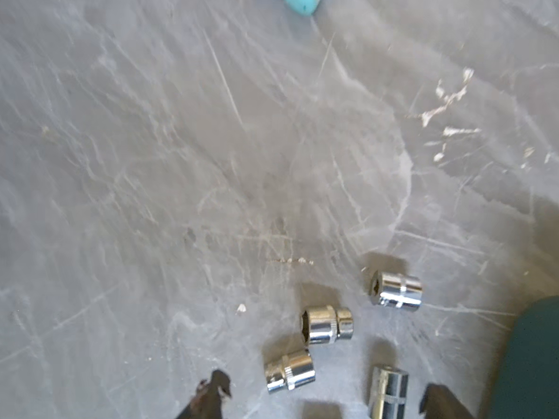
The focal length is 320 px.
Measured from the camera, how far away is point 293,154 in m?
0.198

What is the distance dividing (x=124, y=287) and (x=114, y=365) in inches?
1.42

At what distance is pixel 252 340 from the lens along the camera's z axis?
17.5 cm

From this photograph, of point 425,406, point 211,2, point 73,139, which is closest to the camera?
point 425,406

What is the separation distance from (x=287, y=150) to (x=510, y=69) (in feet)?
0.606

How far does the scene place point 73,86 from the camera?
0.196m

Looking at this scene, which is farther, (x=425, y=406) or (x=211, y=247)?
(x=211, y=247)

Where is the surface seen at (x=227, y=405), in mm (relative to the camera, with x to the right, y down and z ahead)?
(-26, 97, 168)

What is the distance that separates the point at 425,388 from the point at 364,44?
0.698 feet

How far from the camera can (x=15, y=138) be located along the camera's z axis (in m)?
0.188

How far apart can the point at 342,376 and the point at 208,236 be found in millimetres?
106

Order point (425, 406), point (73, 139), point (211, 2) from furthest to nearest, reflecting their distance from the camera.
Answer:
1. point (211, 2)
2. point (73, 139)
3. point (425, 406)

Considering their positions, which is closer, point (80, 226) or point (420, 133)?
point (80, 226)

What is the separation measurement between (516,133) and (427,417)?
0.214 m

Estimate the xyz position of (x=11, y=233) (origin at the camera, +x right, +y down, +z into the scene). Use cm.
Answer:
(-13.3, 1.2, 17.8)

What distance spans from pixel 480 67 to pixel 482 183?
8.5 cm

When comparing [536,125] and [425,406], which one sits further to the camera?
[536,125]

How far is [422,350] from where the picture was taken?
0.589 feet

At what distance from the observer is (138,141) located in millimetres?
192

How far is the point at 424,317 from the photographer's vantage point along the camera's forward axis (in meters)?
0.183

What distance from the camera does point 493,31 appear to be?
0.230 metres

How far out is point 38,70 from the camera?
19.6 centimetres

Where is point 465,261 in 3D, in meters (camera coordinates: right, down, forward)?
(0.122, 0.032, 0.192)
